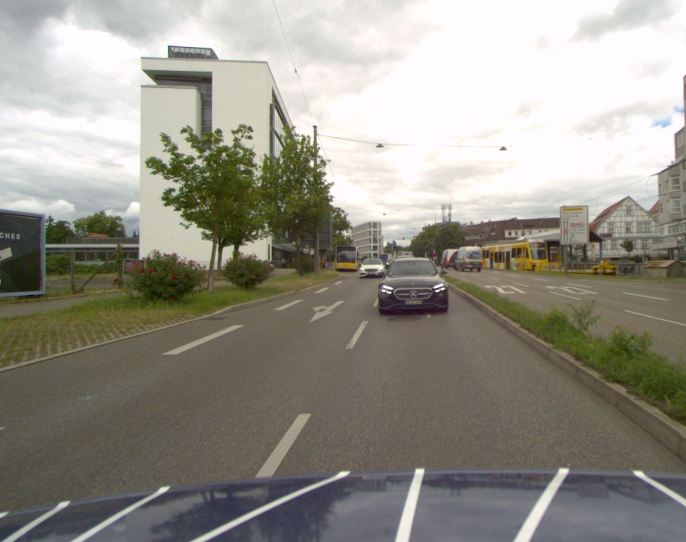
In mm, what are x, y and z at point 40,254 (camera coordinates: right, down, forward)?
(-10292, -628, 17190)

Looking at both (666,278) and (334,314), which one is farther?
(666,278)

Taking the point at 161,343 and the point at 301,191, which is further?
the point at 301,191

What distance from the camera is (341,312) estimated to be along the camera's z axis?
1316 centimetres

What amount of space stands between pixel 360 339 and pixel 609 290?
1465cm

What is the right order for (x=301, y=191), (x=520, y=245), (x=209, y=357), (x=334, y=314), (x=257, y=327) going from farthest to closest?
(x=520, y=245) → (x=301, y=191) → (x=334, y=314) → (x=257, y=327) → (x=209, y=357)

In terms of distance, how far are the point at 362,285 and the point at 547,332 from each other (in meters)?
18.1

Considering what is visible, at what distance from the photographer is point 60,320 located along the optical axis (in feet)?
42.8

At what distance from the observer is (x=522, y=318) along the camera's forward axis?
8.35 m

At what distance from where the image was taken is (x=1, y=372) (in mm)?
7749

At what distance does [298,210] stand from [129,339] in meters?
16.6

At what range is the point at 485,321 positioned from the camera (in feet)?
31.7

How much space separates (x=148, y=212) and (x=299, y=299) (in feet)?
130

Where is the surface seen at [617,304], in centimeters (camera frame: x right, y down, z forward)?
(893, 112, 1248)

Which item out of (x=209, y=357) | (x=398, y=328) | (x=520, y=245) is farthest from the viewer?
(x=520, y=245)

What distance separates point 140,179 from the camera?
51308mm

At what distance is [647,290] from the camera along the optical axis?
56.0ft

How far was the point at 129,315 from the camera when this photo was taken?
1285 centimetres

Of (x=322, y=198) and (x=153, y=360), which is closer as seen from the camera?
(x=153, y=360)

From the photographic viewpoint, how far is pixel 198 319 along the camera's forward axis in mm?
12856

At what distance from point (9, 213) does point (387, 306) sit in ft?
43.6

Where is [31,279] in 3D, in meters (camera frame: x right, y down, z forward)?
(-10.36, 0.25, 16.87)

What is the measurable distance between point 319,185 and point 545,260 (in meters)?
27.4
